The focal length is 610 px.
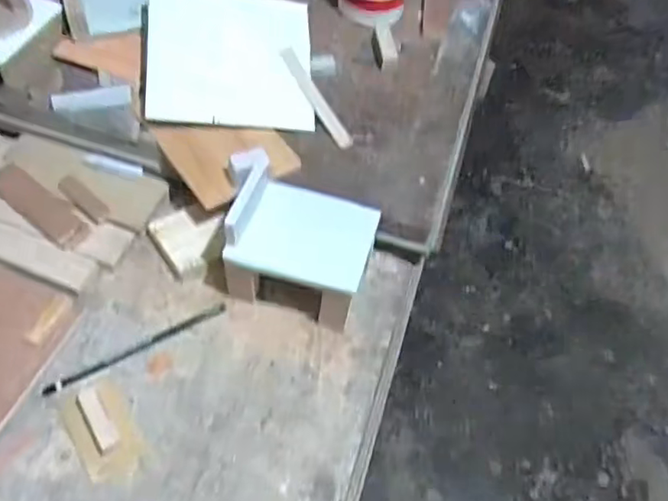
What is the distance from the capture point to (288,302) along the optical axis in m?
0.56

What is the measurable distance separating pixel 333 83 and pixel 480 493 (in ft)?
3.12

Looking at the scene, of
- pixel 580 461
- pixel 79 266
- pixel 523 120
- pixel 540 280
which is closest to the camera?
pixel 79 266

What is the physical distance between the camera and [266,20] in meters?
0.64

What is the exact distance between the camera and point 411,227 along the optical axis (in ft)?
1.86

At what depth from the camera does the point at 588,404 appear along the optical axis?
1399 millimetres

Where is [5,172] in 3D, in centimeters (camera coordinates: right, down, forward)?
(-31.3, -7.4, 58.1)

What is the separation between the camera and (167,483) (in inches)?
18.41

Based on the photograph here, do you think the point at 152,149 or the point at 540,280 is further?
the point at 540,280

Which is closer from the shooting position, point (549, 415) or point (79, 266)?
point (79, 266)

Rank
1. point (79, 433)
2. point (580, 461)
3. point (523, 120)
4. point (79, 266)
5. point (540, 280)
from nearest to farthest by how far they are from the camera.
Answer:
point (79, 433) → point (79, 266) → point (580, 461) → point (540, 280) → point (523, 120)

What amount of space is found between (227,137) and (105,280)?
17.7 centimetres

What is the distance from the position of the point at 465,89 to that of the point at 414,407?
855 millimetres

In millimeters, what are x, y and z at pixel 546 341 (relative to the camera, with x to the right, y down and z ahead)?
(517, 221, 1486)

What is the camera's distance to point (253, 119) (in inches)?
23.97

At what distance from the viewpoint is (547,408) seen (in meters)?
1.38

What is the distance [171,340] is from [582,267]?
1.34 meters

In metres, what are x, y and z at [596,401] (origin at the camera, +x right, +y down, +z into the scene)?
(0.605, 0.348, 1.404)

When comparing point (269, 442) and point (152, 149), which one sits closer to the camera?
point (269, 442)

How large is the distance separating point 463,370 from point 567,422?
25.6 centimetres

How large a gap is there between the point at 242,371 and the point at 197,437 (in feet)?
0.22

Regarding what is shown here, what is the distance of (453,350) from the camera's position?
1.42 meters

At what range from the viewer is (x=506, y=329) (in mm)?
1489
